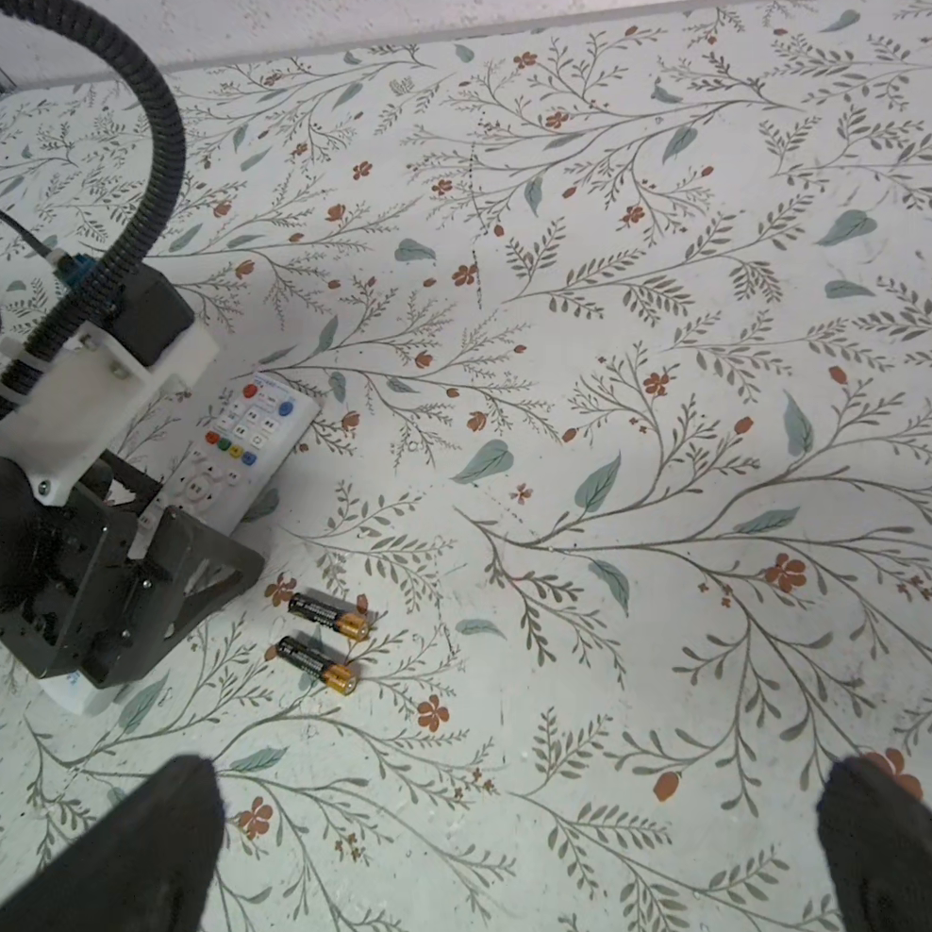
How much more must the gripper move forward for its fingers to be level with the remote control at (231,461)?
The remote control at (231,461) is 0.262m ahead.
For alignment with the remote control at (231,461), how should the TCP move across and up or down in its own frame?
Go 0.166m to the left and 0.093m down.
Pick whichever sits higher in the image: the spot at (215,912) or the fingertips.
The fingertips are higher in the image.
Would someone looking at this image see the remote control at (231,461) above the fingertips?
Yes.
